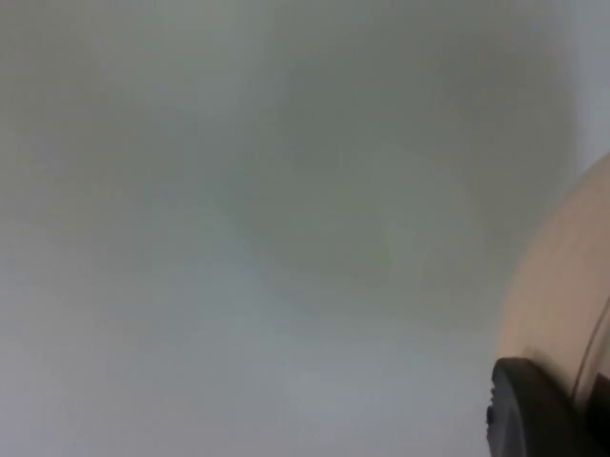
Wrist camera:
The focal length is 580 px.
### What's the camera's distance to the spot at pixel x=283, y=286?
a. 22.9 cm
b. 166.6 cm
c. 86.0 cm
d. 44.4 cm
a

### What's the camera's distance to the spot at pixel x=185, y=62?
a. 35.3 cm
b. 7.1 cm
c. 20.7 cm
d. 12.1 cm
c

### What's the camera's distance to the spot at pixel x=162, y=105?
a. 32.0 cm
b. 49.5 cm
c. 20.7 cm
c

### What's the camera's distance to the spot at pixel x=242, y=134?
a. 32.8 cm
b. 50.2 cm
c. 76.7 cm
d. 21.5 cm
d

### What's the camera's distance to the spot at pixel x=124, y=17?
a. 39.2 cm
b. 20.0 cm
b

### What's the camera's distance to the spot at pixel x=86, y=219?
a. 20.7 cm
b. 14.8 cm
a

